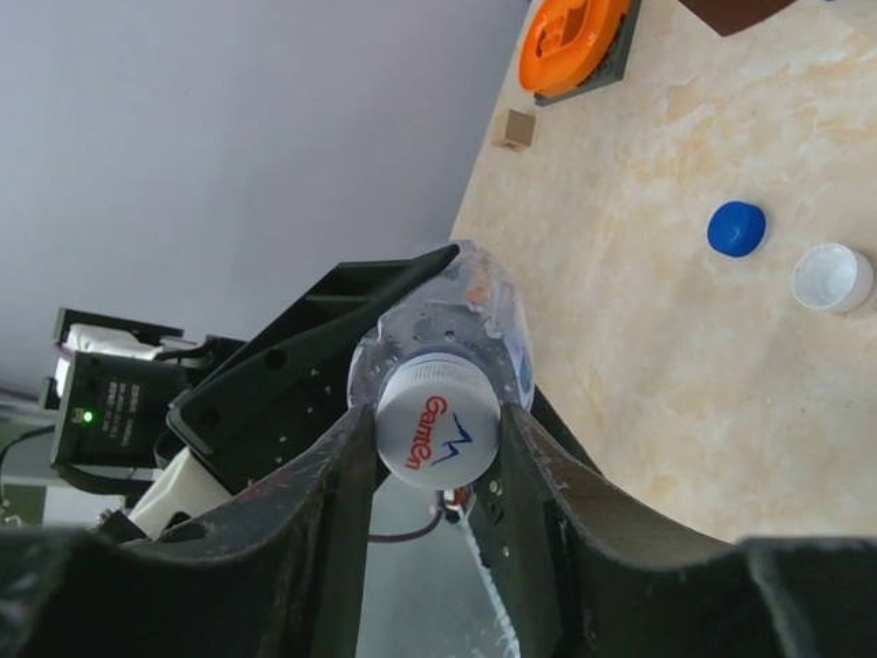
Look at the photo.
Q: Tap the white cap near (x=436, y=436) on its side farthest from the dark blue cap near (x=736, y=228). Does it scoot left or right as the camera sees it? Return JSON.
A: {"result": "right"}
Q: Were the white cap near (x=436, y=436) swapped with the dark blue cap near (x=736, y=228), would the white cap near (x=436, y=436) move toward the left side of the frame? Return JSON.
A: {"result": "no"}
